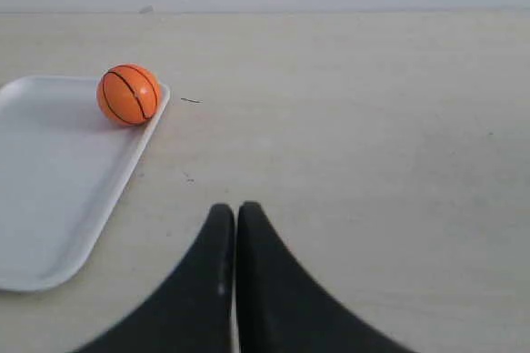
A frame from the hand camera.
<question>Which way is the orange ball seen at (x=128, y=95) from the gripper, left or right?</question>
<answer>left</answer>
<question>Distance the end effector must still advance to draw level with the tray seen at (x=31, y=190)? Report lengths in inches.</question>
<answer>about 9.3 in</answer>
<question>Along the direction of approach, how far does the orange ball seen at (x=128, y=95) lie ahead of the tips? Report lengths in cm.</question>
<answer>about 29.3 cm</answer>
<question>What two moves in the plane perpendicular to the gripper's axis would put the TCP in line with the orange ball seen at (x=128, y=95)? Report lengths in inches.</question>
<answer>3.8 in left / 2.1 in down</answer>
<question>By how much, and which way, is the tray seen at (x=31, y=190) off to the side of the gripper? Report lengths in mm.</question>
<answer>171 mm left</answer>
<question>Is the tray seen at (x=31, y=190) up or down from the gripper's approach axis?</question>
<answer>down</answer>
